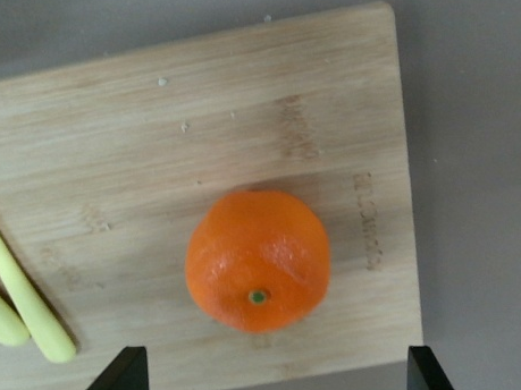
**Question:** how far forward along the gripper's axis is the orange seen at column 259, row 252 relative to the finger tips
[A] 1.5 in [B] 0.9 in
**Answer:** A

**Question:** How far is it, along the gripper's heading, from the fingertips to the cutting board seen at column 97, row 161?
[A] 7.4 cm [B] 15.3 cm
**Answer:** A

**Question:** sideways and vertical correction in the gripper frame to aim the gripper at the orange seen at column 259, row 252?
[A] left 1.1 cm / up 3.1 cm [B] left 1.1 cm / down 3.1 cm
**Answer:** A

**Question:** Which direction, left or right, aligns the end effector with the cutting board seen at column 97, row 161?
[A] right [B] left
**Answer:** B

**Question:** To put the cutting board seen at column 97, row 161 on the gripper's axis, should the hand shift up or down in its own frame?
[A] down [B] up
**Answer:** B

